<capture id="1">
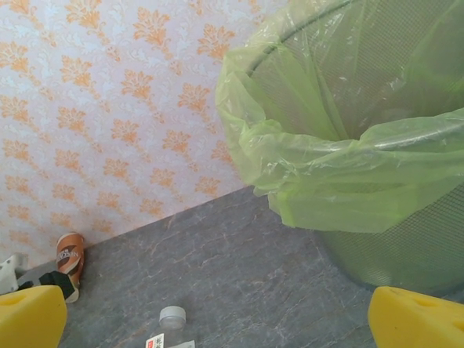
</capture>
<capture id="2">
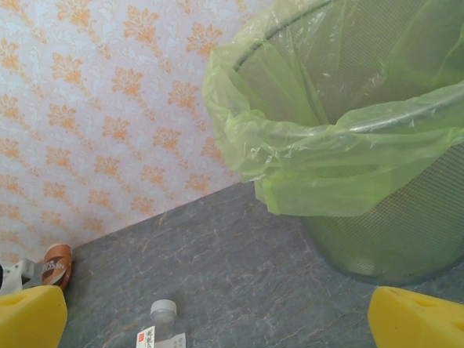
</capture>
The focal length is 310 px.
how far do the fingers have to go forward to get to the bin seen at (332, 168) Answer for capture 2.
14.2 centimetres.
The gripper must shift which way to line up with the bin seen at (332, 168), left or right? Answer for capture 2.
Right.
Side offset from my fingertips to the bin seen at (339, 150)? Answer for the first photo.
7.9 centimetres to the right.
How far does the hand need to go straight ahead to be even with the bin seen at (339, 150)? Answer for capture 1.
11.9 centimetres.
